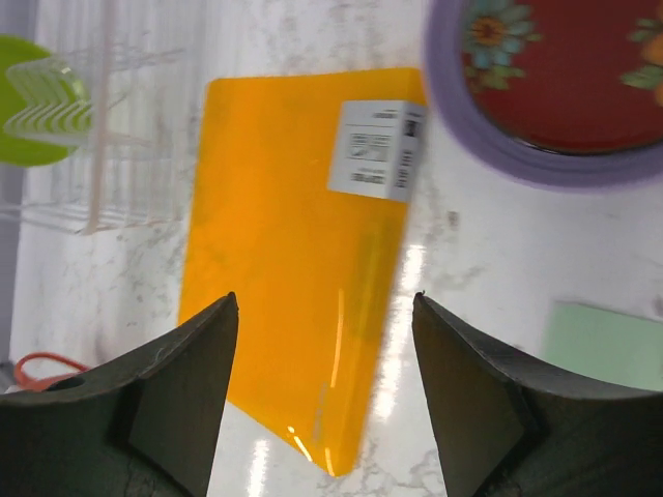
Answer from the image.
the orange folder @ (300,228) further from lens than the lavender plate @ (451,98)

yep

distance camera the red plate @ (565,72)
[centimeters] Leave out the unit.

23.7

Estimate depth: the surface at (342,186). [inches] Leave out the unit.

12.4

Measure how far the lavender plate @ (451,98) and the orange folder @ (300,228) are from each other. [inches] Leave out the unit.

6.2

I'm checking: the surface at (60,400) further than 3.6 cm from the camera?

yep

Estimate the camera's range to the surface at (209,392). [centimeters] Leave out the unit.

11.4

